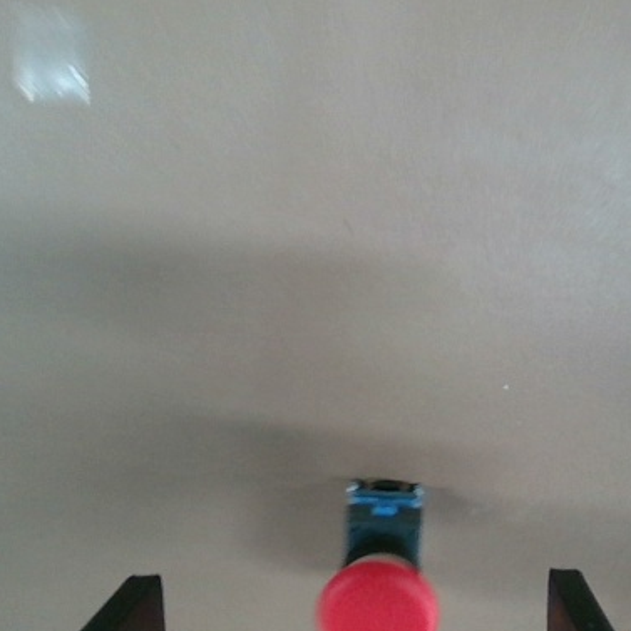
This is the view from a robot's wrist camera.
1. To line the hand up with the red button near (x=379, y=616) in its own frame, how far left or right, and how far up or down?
right by 0.4 cm / down by 2.8 cm
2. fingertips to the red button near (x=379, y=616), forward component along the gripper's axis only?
around 3.8 cm
